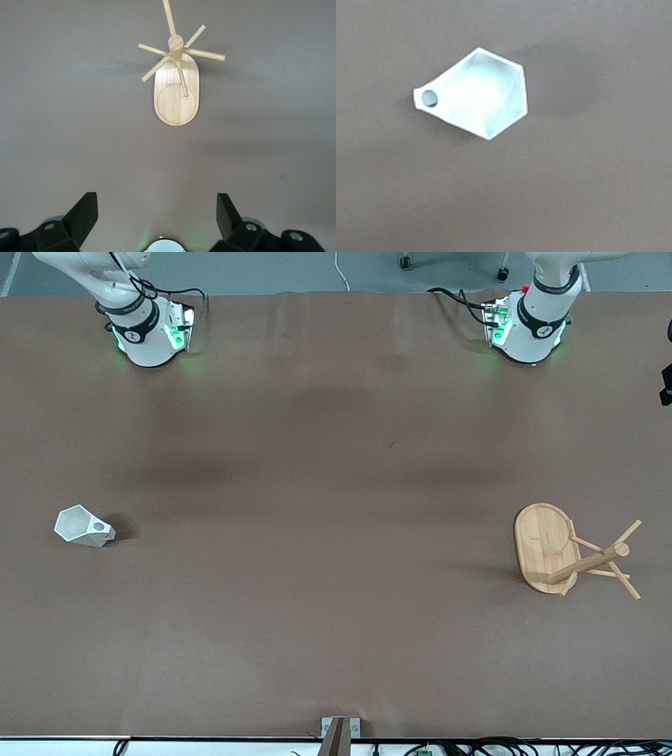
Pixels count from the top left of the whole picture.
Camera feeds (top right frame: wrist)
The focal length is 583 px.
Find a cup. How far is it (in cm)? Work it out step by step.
Position in the image: (482, 95)
Opposite edges: (443, 121), (523, 67)
Apparent size = sqrt((523 - 443)^2 + (121 - 67)^2) = 97 px
Physical size ≈ 9.5 cm
Depth = focal length * physical size / apparent size = 583 * 9.5 / 97 = 57.1 cm
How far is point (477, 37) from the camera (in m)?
0.64
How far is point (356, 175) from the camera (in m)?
0.66
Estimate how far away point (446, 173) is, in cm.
65.8
